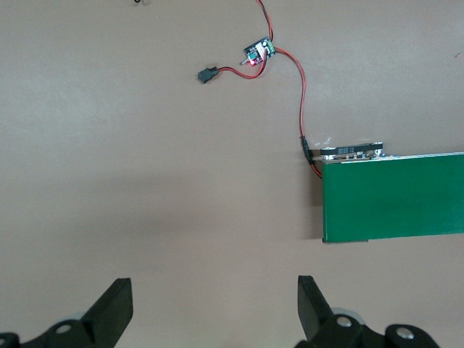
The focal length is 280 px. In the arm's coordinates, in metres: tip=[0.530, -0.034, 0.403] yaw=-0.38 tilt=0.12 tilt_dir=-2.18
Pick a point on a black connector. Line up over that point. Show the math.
Black connector: at (205, 75)
Going straight down, the gripper lands at: (234, 166)
Offset right in the image ≈ -0.051 m
Offset up in the image ≈ 0.173 m
Image right, in the arm's axes = (cos(yaw), sin(yaw)) = (cos(-0.38), sin(-0.38)) = (0.929, -0.371)
Image up, in the arm's axes = (-sin(yaw), cos(yaw)) = (0.371, 0.929)
Move = offset right × image right + offset up × image up = -0.051 × (0.929, -0.371) + 0.173 × (0.371, 0.929) = (0.017, 0.180) m
New position = tip + move = (0.530, -0.034) + (0.017, 0.180) = (0.547, 0.146) m
Distance to move = √(0.017² + 0.180²) = 0.181 m
Lined up before the move (within 0.02 m)? 0.181 ≥ 0.02, so no
